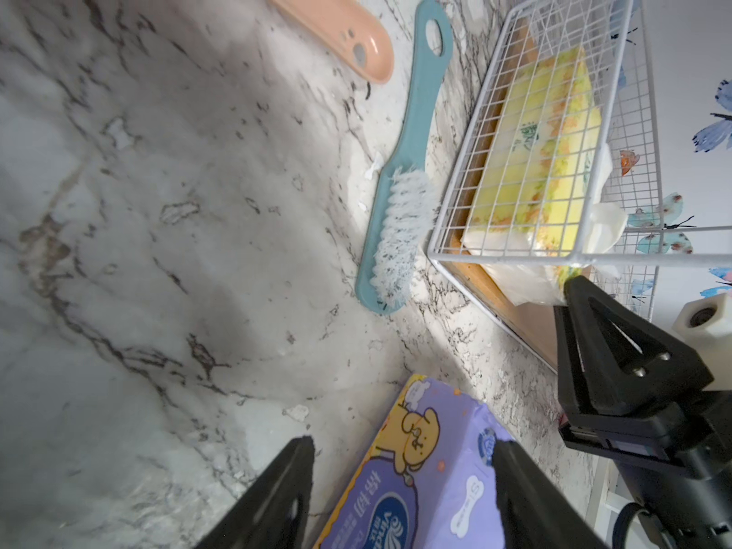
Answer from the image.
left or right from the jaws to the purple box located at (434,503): right
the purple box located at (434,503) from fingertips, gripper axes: 0.012 m to the right / 0.037 m down / 0.007 m forward
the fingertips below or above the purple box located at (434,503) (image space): above
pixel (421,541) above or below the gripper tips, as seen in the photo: below
